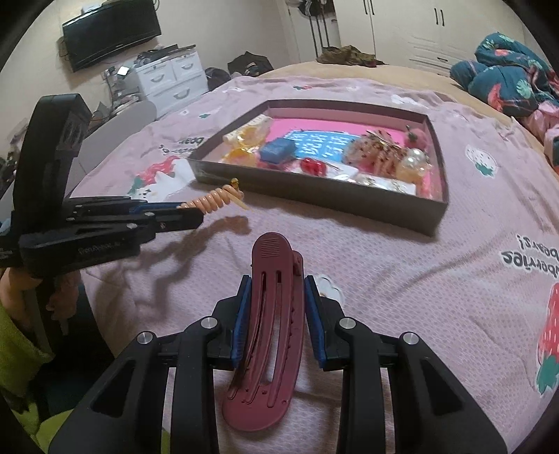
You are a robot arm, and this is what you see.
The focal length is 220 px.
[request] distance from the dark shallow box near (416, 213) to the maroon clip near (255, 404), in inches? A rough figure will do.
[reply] 7 in
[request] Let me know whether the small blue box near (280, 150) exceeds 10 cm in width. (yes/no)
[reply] no
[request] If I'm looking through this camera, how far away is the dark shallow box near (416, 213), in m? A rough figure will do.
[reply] 0.15 m
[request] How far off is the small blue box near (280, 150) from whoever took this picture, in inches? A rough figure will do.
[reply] 10 in
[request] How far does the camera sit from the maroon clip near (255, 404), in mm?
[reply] 72 mm
